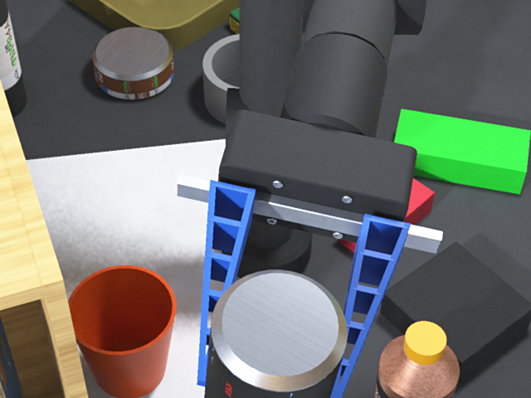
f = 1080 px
> What distance separates the block located at (465, 150) from the camera? Use mm. Use a full sentence.
The block located at (465, 150) is at a depth of 1048 mm.
> the box located at (460, 305) vs the bottle located at (417, 365), which is further away
Use a full sentence.
Out of the box located at (460, 305) and the bottle located at (417, 365), the one further from the camera is the box.
> From the viewpoint of this shot, is the can located at (133, 63) under 600 mm away? Write 1 for yes and 0 for no.
0
> Find the depth of the spot at (101, 370). Use mm. Use a full sentence.
The estimated depth of the spot at (101, 370) from the camera is 855 mm.
> I'd like to know which is nearer the camera: the spot at (3, 322) or the spot at (154, 75). Use a full sentence.
From the camera's viewpoint, the closer of the spot at (3, 322) and the spot at (154, 75) is the spot at (3, 322).
> how far the block located at (465, 150) from the box located at (460, 305)
Use mm. Use a full sentence.
The block located at (465, 150) and the box located at (460, 305) sit about 186 mm from each other.
